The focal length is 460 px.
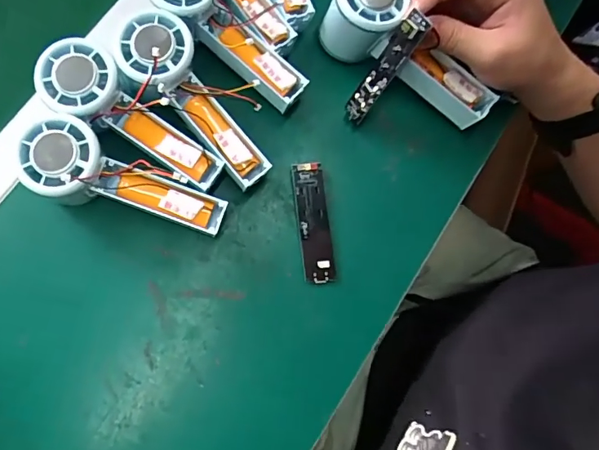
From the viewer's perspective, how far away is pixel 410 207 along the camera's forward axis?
0.389 meters

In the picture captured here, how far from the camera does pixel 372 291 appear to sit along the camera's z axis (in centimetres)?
36.6

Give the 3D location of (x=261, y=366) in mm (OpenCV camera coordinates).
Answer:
(-30, 102, 347)

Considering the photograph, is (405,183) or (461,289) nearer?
(405,183)

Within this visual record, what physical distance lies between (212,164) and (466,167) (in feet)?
0.682

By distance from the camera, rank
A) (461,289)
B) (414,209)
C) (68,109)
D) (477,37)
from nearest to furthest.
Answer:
(68,109), (477,37), (414,209), (461,289)

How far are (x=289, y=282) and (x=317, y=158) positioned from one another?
104 mm

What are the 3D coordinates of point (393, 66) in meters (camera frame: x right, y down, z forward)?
(0.068, -0.119, 0.348)

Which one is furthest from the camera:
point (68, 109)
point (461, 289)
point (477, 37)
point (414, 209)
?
point (461, 289)

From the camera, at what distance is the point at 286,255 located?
1.180 ft

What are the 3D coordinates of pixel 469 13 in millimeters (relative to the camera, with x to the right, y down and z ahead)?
(122, -156, 348)

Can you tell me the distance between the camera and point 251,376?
34.5cm

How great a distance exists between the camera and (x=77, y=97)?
29.9 cm

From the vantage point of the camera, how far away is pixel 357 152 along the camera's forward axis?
39.1 centimetres

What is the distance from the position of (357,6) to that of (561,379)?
0.860ft

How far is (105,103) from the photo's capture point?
1.009 ft

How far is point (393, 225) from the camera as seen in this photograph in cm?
38.3

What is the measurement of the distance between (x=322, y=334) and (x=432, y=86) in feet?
0.687

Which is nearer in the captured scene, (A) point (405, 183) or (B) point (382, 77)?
(B) point (382, 77)

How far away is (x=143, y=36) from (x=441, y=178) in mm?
260

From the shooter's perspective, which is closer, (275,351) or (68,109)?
(68,109)

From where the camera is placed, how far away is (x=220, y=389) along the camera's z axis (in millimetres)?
339
